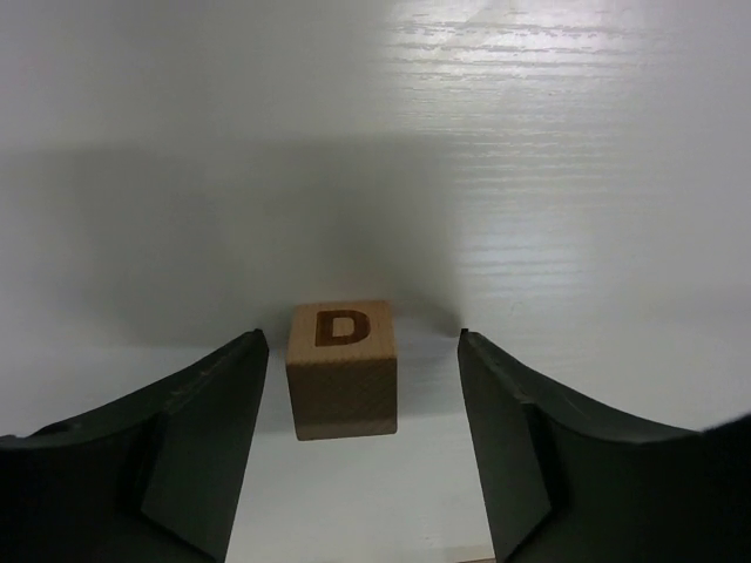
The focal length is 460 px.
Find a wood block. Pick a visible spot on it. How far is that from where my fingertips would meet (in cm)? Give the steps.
Where the fingertips would meet: at (359, 339), depth ≈ 14.9 cm
Wood block: at (343, 346), depth ≈ 12.4 cm
Forward = object depth - fingertip depth = 12.4 - 14.9 = -2.5 cm
Right of the fingertips ≈ -0.3 cm
Down from the fingertips ≈ -0.1 cm
Distance = √(forward² + right² + down²) = √((-2.5)² + (-0.3)² + (-0.1)²) = 2.5 cm
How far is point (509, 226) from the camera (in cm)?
13.5
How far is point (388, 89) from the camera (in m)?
0.114
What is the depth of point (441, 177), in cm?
12.7
